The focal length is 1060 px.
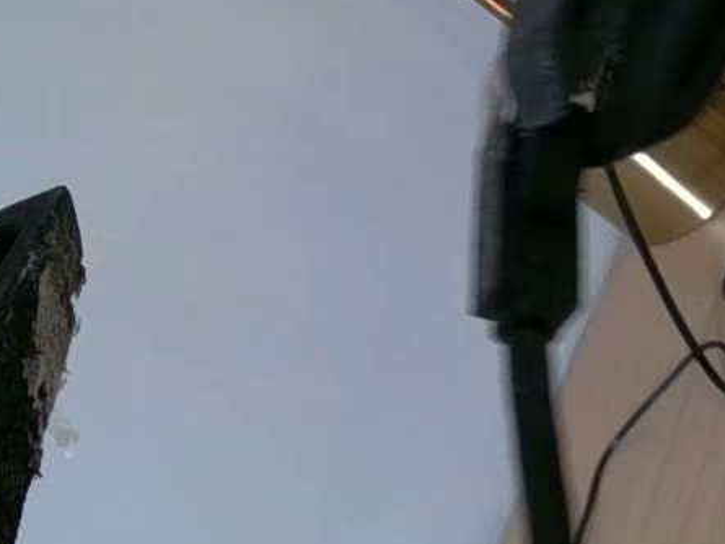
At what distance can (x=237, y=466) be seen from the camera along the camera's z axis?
21.31 inches

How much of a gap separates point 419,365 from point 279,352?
8.4cm

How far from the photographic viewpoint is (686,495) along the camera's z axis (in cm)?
49.5

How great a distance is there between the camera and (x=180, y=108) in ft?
1.959

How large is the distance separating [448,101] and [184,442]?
0.923 ft

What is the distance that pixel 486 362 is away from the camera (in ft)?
2.050

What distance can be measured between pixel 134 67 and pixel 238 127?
0.066 meters

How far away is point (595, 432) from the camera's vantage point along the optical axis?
589 millimetres

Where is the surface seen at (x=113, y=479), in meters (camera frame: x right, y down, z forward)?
(-0.120, 0.100, 0.514)

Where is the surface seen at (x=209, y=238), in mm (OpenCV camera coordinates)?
(-83, -18, 579)

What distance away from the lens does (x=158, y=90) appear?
59.5 cm

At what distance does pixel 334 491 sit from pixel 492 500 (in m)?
0.097

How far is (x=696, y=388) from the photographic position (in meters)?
0.538

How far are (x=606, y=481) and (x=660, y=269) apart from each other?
5.94 inches

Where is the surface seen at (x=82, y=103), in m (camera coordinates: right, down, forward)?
(-0.150, -0.090, 0.574)

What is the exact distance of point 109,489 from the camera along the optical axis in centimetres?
51.1

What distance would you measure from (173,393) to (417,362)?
143 millimetres

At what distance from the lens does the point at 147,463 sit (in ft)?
1.716
